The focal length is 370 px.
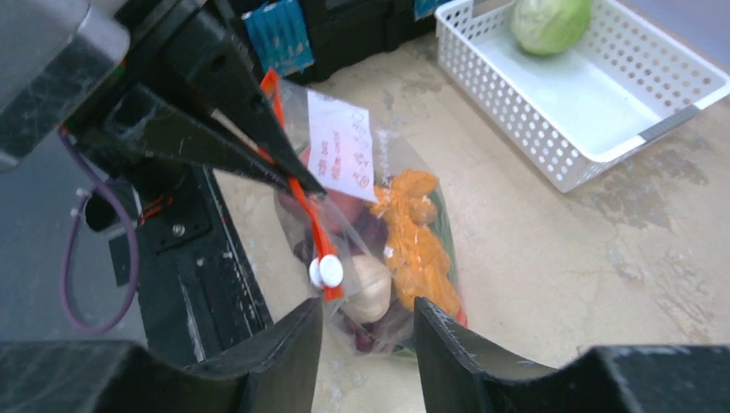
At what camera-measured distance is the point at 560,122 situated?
0.491 meters

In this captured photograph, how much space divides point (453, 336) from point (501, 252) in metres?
0.343

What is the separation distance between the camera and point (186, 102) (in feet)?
0.494

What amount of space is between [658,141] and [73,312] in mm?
724

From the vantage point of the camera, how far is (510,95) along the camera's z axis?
0.432 metres

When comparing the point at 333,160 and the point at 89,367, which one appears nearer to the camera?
the point at 89,367

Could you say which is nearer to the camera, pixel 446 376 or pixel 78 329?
pixel 446 376

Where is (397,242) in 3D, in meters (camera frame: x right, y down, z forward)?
(0.020, 0.024, 0.288)

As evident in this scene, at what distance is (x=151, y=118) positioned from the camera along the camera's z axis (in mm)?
129

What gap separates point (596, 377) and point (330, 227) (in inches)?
7.52

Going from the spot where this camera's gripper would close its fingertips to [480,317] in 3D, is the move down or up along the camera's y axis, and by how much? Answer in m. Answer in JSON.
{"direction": "down", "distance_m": 0.074}

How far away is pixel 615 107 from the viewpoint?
1.629ft

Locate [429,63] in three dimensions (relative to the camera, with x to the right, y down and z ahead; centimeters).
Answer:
(8.7, -22.3, 56.2)

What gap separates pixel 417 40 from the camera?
1.924 feet

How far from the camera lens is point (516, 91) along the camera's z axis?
42.1cm

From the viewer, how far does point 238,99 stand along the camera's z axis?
0.154 meters

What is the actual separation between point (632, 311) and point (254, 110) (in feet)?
1.340

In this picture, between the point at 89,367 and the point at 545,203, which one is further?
the point at 545,203

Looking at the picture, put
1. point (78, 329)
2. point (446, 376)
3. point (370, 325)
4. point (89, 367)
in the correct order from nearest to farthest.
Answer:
point (89, 367) < point (446, 376) < point (370, 325) < point (78, 329)

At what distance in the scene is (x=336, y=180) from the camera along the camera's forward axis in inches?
10.57

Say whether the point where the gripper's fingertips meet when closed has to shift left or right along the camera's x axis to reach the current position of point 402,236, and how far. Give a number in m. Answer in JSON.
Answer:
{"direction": "right", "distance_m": 0.026}

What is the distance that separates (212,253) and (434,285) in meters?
0.273

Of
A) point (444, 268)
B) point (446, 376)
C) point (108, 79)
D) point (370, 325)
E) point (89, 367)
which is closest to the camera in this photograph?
point (89, 367)

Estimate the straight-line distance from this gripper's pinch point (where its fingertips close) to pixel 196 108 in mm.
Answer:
105

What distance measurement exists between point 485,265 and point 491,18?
1.206 ft

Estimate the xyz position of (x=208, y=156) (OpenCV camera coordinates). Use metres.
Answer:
(-0.071, -0.024, 0.162)

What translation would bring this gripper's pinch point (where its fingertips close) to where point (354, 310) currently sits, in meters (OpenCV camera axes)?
(-0.010, 0.033, 0.116)
